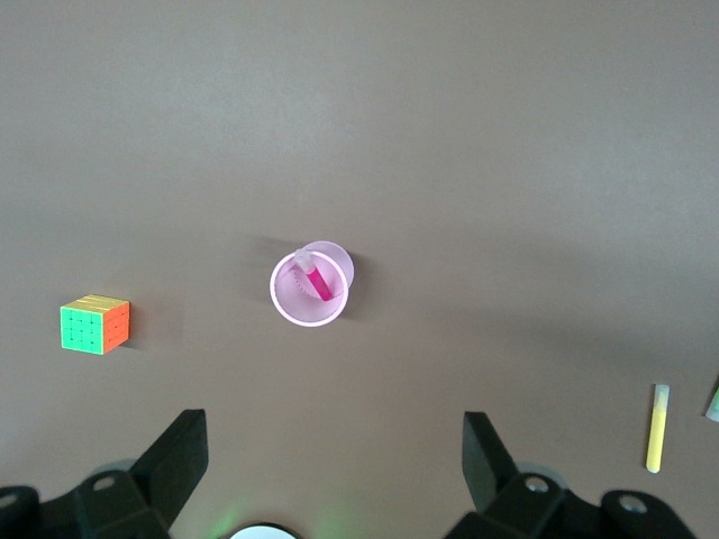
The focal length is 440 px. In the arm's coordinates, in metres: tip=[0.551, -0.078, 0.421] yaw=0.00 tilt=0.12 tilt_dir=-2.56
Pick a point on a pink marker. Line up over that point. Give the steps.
Pink marker: at (303, 258)
Going straight down, the gripper lands at: (388, 271)
Gap right in the image ≈ -0.085 m
Gap up in the image ≈ 0.031 m
Image right, in the arm's axes = (cos(yaw), sin(yaw)) = (cos(0.00), sin(0.00)) = (1.000, 0.000)
Image up, in the arm's axes = (-sin(yaw), cos(yaw)) = (0.000, 1.000)
Move = gap right × image right + gap up × image up = -0.085 × (1.000, 0.000) + 0.031 × (0.000, 1.000) = (-0.085, 0.031) m
Goal = tip + move = (0.551, -0.078) + (-0.085, 0.031) = (0.466, -0.047) m
Distance to move = √((-0.085)² + 0.031²) = 0.090 m
Lined up before the move (within 0.02 m)? 0.090 ≥ 0.02, so no
